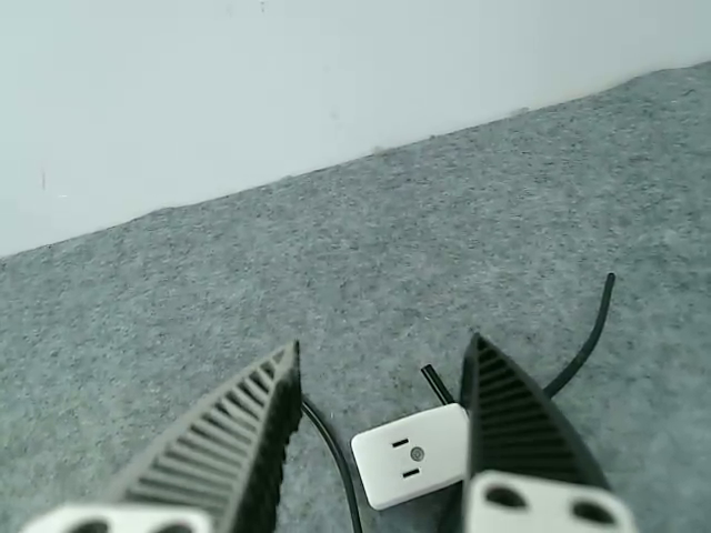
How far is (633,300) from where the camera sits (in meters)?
0.265

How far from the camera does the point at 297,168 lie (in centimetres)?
40.6

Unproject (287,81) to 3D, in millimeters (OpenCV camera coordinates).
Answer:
(-48, -134, 363)

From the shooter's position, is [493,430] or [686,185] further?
[686,185]

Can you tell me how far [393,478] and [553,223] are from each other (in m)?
0.195

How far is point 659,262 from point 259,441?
269mm

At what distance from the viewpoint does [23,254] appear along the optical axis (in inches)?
15.62

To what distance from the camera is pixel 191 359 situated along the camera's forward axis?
0.953ft

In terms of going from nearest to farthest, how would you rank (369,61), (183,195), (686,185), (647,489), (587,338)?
(647,489)
(587,338)
(686,185)
(369,61)
(183,195)

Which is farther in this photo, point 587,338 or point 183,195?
point 183,195

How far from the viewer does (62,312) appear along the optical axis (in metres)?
0.340

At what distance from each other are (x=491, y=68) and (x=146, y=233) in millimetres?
295

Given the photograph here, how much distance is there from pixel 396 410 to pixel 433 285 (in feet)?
0.275

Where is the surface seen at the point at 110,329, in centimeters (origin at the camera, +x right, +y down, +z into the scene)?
(-15.4, 3.9, 32.0)

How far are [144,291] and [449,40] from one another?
0.920 ft

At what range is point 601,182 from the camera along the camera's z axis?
337mm

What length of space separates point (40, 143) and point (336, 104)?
0.699 feet

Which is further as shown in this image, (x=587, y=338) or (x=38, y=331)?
(x=38, y=331)

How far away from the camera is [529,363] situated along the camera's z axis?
0.817ft

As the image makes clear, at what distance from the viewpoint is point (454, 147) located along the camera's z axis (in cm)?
39.7

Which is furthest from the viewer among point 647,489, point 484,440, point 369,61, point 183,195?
point 183,195

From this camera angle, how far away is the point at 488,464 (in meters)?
0.085

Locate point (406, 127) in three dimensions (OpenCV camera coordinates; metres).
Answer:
(0.043, -0.113, 0.405)
